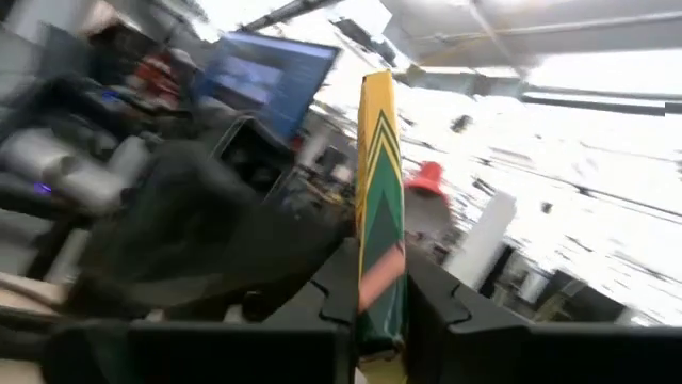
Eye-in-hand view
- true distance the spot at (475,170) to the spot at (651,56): 2.11 m
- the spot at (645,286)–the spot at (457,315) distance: 4.75 m
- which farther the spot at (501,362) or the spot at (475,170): The spot at (475,170)
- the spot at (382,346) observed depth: 0.08 m
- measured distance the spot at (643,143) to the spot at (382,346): 4.75 m
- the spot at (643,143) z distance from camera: 3.59 m
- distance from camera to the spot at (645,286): 3.53 m
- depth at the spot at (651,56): 2.97 m
